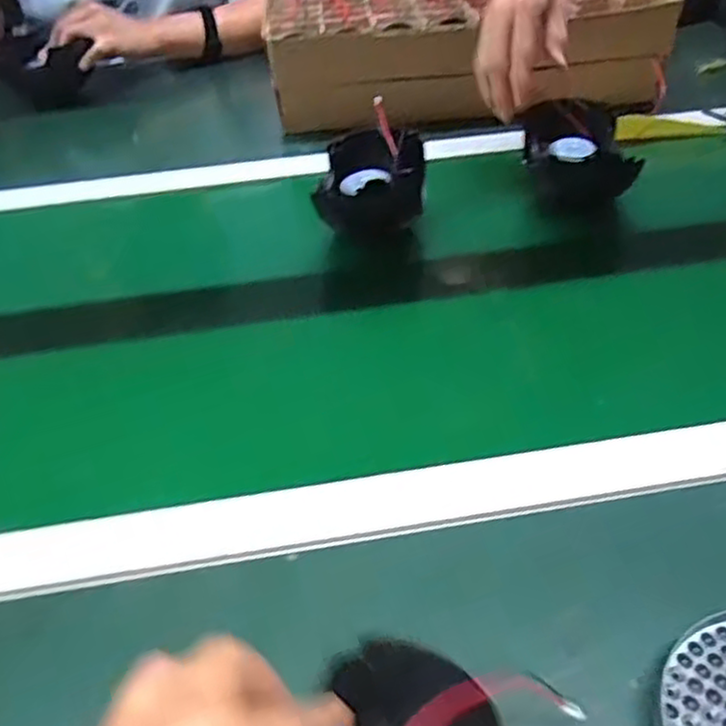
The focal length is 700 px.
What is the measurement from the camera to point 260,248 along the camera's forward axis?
1.171 metres

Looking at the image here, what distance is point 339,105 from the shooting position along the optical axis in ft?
2.470

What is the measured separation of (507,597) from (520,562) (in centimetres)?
2.2

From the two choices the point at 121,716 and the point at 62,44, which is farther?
the point at 62,44

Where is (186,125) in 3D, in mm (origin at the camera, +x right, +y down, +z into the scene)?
(-258, -346, 1017)

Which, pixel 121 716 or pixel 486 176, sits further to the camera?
pixel 486 176

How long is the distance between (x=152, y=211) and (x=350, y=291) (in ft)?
1.937

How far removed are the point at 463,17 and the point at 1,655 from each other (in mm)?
710

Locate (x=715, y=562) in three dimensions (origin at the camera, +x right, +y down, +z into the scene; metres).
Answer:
(0.199, 0.113, 0.392)

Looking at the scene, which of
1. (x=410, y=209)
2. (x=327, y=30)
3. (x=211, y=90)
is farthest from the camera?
(x=211, y=90)

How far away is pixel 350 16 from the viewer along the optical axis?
0.751 metres

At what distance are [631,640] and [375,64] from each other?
0.597 m

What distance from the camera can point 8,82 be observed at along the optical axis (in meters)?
0.868

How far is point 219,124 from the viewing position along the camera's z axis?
3.385 ft

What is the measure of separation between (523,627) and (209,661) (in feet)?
0.629

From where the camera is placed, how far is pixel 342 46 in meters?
0.724

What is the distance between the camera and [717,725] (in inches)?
12.45

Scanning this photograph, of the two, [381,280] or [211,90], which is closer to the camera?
[381,280]

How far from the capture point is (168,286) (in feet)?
3.747

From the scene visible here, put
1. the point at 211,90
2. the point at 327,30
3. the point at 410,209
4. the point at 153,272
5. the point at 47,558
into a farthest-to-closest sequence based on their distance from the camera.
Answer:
the point at 153,272 > the point at 211,90 > the point at 327,30 > the point at 410,209 > the point at 47,558

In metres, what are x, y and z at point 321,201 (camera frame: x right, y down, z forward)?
(-0.035, -0.135, 0.585)

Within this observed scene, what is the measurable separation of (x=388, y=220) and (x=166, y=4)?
2.108 ft

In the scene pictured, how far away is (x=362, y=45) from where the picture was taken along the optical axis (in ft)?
2.369
